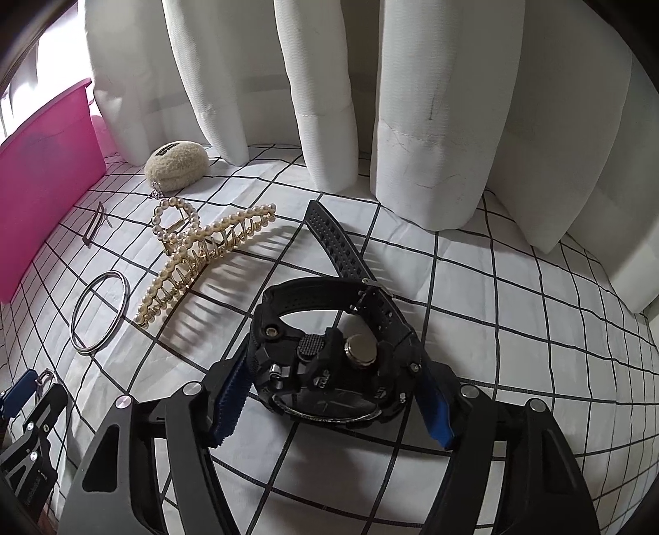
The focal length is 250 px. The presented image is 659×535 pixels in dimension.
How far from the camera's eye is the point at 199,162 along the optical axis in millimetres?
199

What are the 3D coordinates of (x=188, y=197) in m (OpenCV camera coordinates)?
(-0.131, -0.076, 0.198)

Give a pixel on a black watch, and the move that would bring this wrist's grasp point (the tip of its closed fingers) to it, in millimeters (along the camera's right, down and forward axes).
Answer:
(330,371), offset (-1, -12, -62)

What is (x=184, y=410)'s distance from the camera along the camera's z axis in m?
0.061

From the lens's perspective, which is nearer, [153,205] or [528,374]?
[528,374]

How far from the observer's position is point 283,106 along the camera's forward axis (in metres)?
0.220

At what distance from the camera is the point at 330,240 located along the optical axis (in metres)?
0.150

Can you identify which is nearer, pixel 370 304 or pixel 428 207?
pixel 370 304

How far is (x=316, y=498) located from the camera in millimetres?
79

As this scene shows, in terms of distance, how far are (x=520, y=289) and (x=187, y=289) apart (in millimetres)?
221

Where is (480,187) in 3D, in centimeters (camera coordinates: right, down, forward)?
(10.6, -6.6, 14.8)

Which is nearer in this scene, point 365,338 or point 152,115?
point 365,338

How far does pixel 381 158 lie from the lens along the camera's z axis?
15.4 cm

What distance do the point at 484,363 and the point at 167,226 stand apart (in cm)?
24.4

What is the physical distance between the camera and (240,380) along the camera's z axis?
88 millimetres

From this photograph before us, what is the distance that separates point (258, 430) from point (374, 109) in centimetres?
26.3

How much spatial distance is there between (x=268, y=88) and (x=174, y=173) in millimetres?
132

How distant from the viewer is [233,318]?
0.130m
